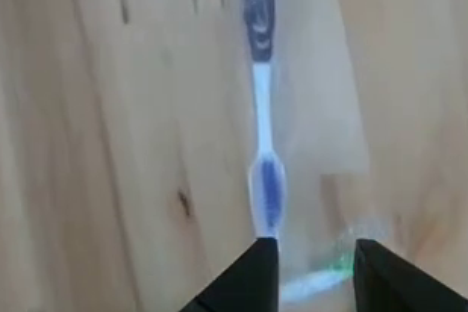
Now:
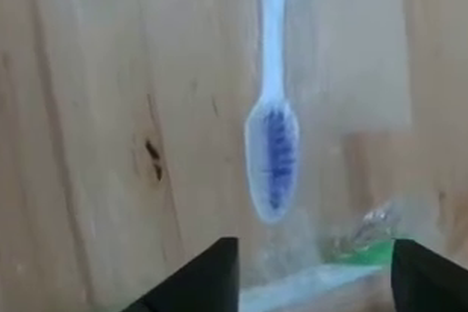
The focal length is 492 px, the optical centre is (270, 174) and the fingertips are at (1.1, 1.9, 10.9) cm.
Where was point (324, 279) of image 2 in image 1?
[312, 284]
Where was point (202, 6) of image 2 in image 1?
[213, 96]
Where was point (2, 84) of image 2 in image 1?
[77, 157]
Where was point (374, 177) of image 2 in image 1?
[344, 206]
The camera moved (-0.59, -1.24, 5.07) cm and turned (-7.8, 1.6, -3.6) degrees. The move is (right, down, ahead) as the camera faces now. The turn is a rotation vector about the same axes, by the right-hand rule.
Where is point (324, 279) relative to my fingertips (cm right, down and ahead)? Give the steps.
Match in image 1: (312, 284)
Lens distortion: small
Without the rotation = (312, 284) rotated by (7.8, -1.6, 3.6) degrees = (293, 217)
Disparity in y = 217 − 279 = -62 px
Pixels from centre = 217 − 174 = 43 px
Depth = (focal length × move down − pixels from centre × move ahead) / disparity = (492 × (-1.24) − 43 × 5.07) / (-62) = (-610.08 − 218.01) / (-62) = -828.09 / (-62) = 13.4 cm
Right of the camera = (x − centre x) × depth / focal length = (324 − 270) × 13.4 / 492 = 1.5 cm
Down from the camera = (y − centre y) × depth / focal length = (279 − 174) × 13.4 / 492 = 2.9 cm
Offset = (right, down, depth) − fingertips = (1.5, 2.9, 13.4) − (1.1, 1.9, 10.9) = (0.4, 1.0, 2.5) cm
Between the fingers? no
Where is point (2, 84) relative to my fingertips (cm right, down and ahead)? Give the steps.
Match in image 1: (77, 157)
Lens distortion: small
Without the rotation = (77, 157) rotated by (7.8, -1.6, 3.6) degrees = (61, 76)
Disparity in x = 61 − 2 = 59 px
Pixels from centre = 61 − 270 = -209 px
Depth = (focal length × move right − pixels from centre × move ahead) / disparity = (492 × (-0.59) − (-209) × 5.07) / 59 = (-290.28 − (-1059.63)) / 59 = 769.35 / 59 = 13.0 cm
Right of the camera = (x − centre x) × depth / focal length = (2 − 270) × 13.0 / 492 = -7.1 cm
Down from the camera = (y − centre y) × depth / focal length = (84 − 174) × 13.0 / 492 = -2.4 cm
Offset = (right, down, depth) − fingertips = (-7.1, -2.4, 13.0) − (1.1, 1.9, 10.9) = (-8.2, -4.3, 2.1) cm
Between the fingers? no
